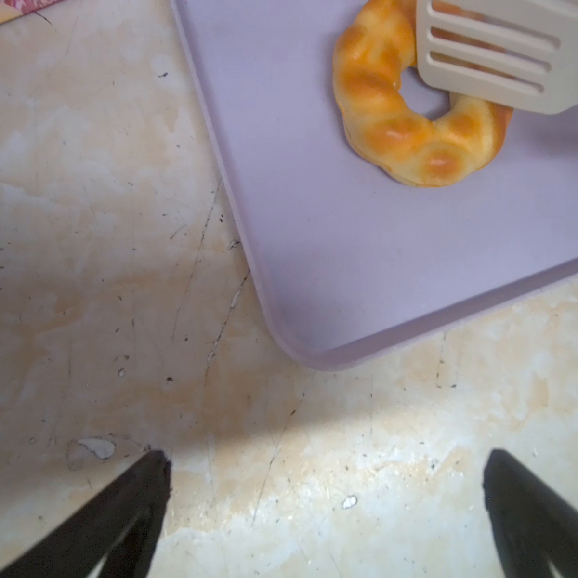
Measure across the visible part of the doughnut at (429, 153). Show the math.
Physical size ~ 9.6 cm
Edge pixels: (344, 30), (471, 173)
Apparent size = sqrt((471 - 344)**2 + (173 - 30)**2) = 191 px
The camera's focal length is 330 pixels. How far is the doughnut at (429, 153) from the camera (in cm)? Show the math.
Distance = focal length * physical size / apparent size = 330 * 9.6 / 191 = 16.6 cm
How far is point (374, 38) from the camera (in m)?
0.169
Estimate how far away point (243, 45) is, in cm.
18.4
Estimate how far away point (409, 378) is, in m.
0.182
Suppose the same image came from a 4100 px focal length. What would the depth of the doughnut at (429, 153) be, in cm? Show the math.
Distance = focal length * physical size / apparent size = 4100 * 9.6 / 191 = 206.1 cm
